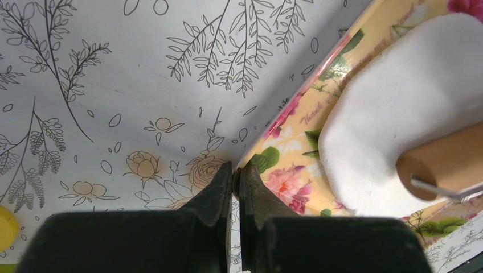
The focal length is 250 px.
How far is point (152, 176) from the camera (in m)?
0.14
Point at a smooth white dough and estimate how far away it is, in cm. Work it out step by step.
Position in the image: (411, 99)
Opposite edges: (354, 209), (463, 14)
Size in the image = sqrt((463 - 354)**2 + (209 - 14)**2) = 223 px
Physical size ~ 12.9 cm
Depth = focal length * physical size / size in the image = 250 * 12.9 / 223 = 14.5 cm
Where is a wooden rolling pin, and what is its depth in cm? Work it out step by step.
Position in the image: (443, 163)
Opposite edges: (437, 140), (457, 192)
Size in the image = sqrt((457 - 437)**2 + (192 - 140)**2) = 56 px
Physical size ~ 3.1 cm
Depth = focal length * physical size / size in the image = 250 * 3.1 / 56 = 13.8 cm
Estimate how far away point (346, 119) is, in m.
0.14
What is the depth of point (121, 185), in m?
0.14
